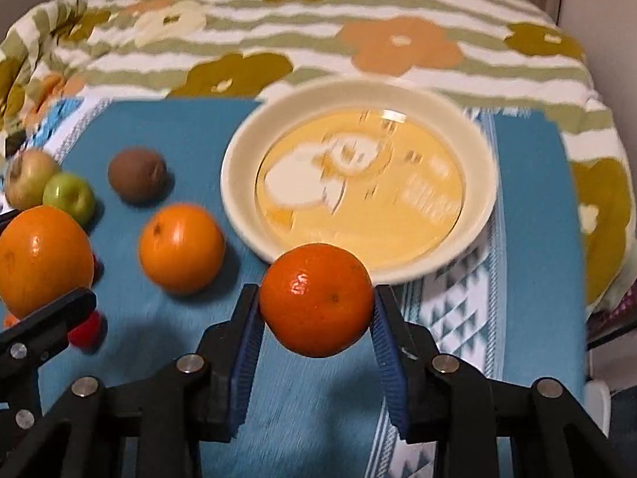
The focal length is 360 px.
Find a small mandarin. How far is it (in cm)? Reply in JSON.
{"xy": [317, 301], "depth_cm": 10.0}
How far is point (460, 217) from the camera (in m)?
0.239
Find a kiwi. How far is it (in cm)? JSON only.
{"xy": [138, 171], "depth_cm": 27.2}
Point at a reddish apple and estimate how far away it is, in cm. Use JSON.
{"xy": [29, 176], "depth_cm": 25.7}
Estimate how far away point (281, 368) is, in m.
0.202
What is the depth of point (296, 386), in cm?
19.5
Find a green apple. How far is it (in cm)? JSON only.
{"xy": [68, 196], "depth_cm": 25.7}
